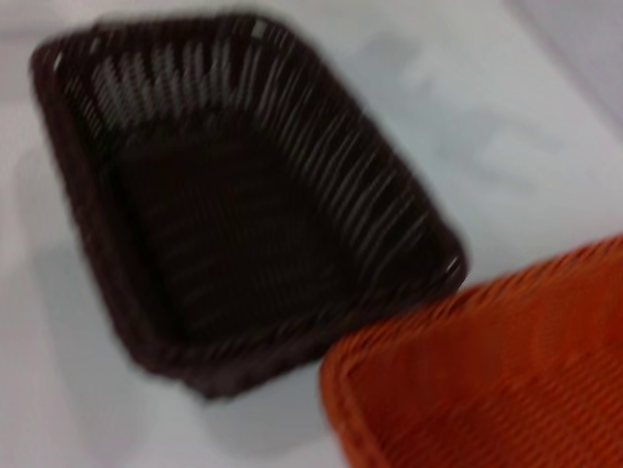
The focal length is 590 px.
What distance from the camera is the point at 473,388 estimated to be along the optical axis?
1.346 feet

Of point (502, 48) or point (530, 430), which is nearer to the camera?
point (530, 430)

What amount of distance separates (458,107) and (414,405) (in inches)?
13.32

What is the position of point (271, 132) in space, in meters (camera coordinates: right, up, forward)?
(-0.042, 0.092, 0.525)

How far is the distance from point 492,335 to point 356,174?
15.6cm

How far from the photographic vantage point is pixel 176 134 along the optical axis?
0.523 metres

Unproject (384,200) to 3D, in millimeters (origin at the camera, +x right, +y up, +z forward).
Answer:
(48, 26, 434)

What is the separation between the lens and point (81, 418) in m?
0.360

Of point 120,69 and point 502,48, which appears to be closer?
point 120,69

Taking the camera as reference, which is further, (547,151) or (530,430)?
(547,151)

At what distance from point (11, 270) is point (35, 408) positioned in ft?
0.358

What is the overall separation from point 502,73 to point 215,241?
391 millimetres

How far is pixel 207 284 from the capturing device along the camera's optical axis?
434 mm

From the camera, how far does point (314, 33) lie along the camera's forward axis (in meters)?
0.668

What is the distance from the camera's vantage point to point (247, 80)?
1.719 ft

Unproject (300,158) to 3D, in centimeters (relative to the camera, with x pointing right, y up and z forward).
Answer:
(-1.5, 6.6, 50.3)

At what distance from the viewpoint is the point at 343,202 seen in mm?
465

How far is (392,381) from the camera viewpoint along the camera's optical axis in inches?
14.29

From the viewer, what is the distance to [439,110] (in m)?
0.603

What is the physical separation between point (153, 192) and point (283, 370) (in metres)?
0.190

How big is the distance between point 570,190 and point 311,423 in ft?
1.083
